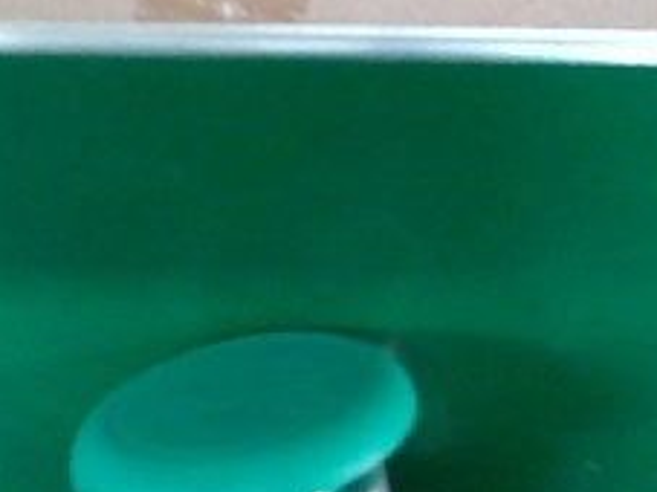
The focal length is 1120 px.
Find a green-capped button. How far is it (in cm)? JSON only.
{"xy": [235, 441], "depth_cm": 12.3}
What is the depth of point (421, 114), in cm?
13.2
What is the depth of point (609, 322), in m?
0.139
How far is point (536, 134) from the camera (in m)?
0.132
